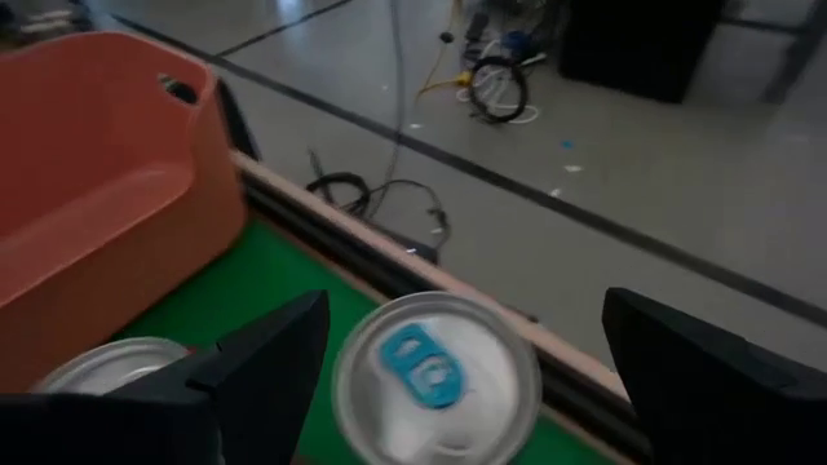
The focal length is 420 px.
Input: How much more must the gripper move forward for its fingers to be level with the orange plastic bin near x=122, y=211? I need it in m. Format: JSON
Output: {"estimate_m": 0.234}
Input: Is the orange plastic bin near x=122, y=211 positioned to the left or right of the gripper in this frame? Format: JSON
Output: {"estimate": "left"}
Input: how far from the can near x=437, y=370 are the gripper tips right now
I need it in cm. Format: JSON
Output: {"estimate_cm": 1.8}
